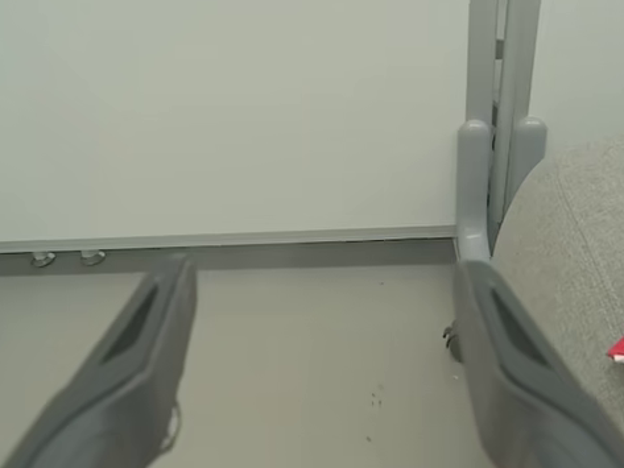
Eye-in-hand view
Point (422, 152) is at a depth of 851 mm.
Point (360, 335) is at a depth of 850 mm.
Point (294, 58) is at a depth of 793 mm.
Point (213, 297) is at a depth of 942 mm.
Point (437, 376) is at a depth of 784 mm.
